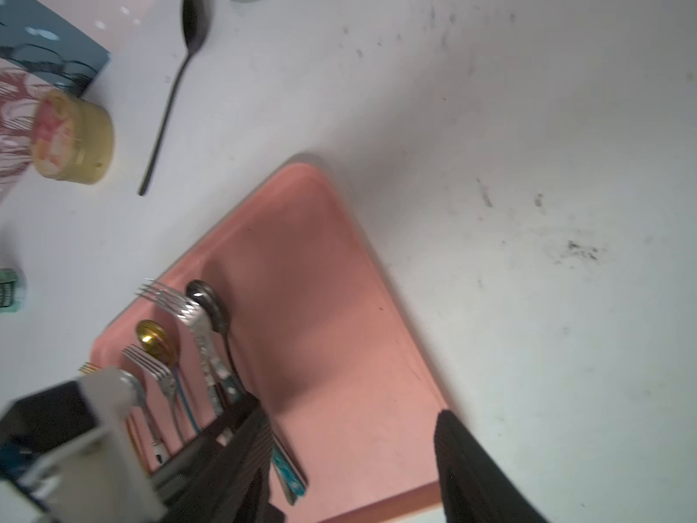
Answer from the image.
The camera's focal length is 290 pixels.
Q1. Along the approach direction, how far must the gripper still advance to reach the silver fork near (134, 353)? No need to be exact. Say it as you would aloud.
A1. One hundred seventy-one millimetres

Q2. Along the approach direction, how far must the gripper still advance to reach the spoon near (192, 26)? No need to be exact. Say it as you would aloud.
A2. Three hundred five millimetres

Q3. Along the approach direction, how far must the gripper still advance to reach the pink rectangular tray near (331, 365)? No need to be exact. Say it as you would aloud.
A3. One hundred twenty-two millimetres

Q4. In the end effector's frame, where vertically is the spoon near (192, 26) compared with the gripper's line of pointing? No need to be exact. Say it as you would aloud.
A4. Up one hundred fifty-three millimetres

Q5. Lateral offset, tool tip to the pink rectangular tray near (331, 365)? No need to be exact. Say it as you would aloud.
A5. Left eighteen millimetres

